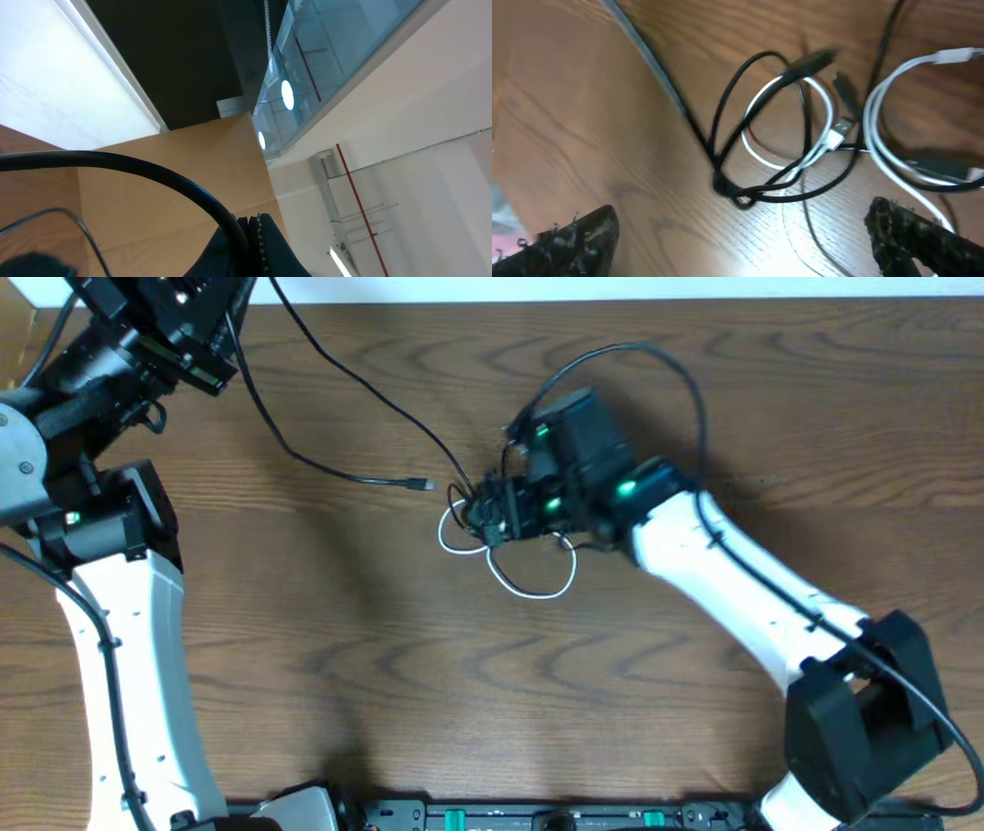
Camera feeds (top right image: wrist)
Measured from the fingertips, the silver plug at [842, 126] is 14.9 cm away.
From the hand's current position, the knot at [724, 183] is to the left.
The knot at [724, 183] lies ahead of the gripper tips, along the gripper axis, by 14.9 cm.
